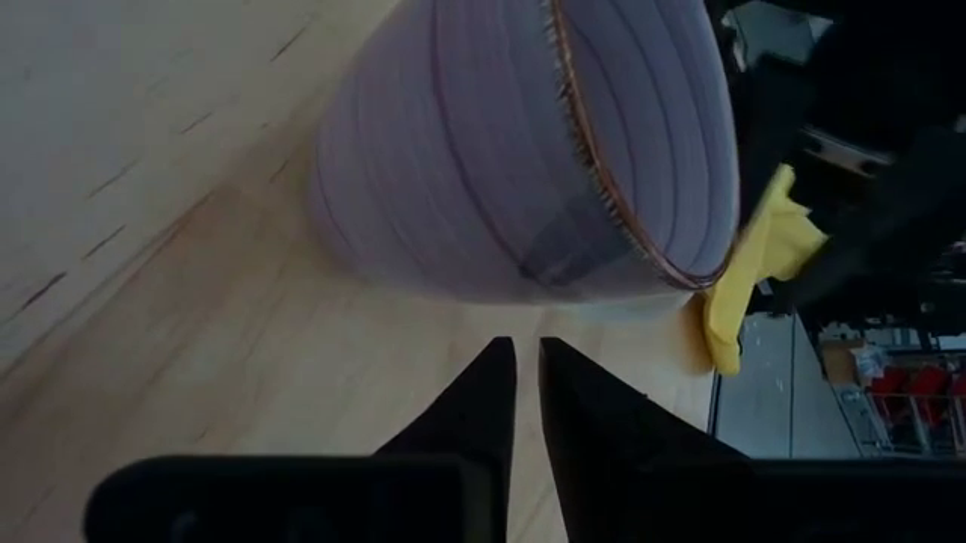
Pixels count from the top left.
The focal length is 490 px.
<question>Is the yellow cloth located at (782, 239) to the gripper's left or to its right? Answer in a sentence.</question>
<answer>The yellow cloth is positioned to the gripper's right.</answer>
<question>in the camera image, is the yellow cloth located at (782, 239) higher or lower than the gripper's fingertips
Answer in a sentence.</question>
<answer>The yellow cloth located at (782, 239) is higher in the camera image.</answer>
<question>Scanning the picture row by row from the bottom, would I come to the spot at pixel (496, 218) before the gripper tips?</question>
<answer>No.</answer>
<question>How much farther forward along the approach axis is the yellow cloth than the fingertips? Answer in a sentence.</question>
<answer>In the gripper's forward direction, the gap from the tips to the yellow cloth measures 25.0 cm.</answer>
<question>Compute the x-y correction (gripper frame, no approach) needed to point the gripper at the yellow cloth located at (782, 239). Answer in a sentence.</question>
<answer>To center the yellow cloth located at (782, 239) on the tool axis, the gripper moves 20.7 cm to the right and 4.1 cm down.</answer>
